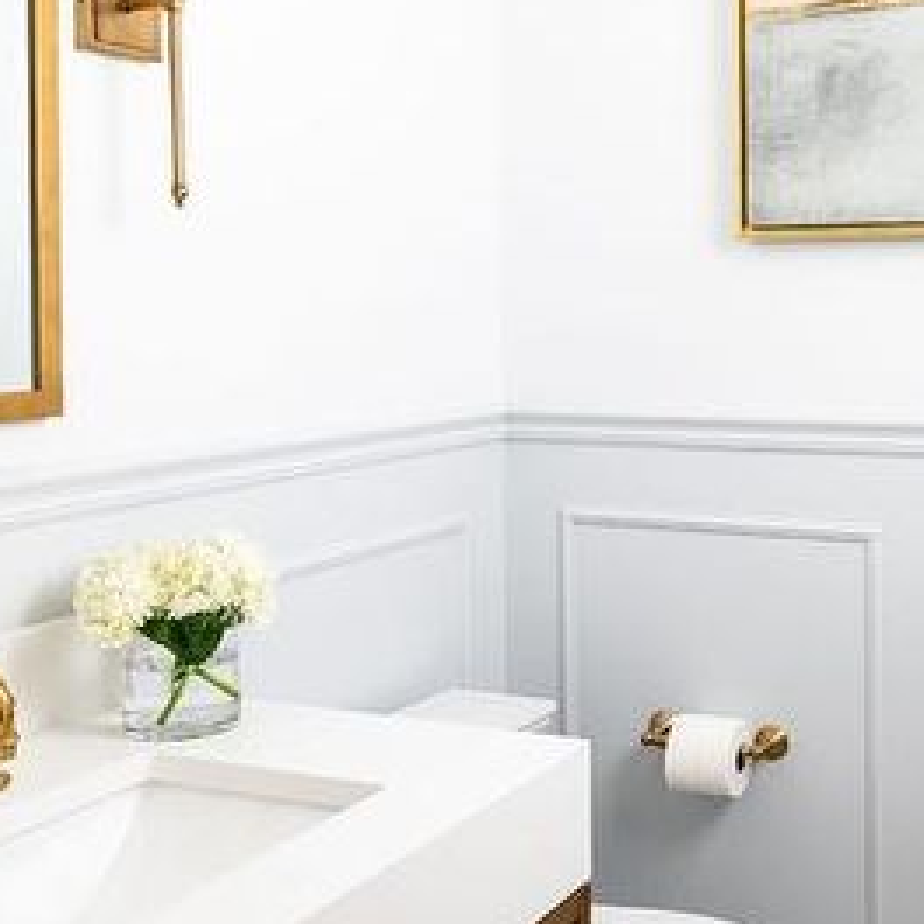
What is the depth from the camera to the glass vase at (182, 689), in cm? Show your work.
Opposite edges: (122, 687), (243, 687)
True span across the line of sight ≈ 12.5 cm
Span in the image = 243 - 122 = 121 px
Focal length ≈ 1540 px
Depth = focal length * true span / span in the image = 1540 * 12.5 / 121 = 159.1 cm
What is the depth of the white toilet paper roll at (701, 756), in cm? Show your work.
Opposite edges: (662, 758), (750, 758)
True span across the line of sight ≈ 13.1 cm
Span in the image = 750 - 662 = 88 px
Depth = focal length * true span / span in the image = 1540 * 13.1 / 88 = 229.2 cm
